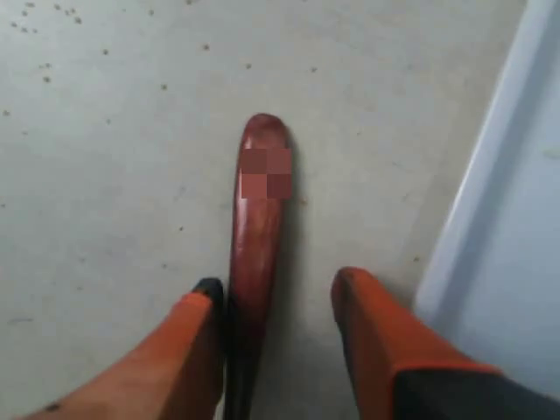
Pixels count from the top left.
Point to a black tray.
Can't see any black tray
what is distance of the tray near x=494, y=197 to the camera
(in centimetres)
12.0 cm
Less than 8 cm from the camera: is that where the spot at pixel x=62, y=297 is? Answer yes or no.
No
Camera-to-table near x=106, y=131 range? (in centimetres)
12.5 cm
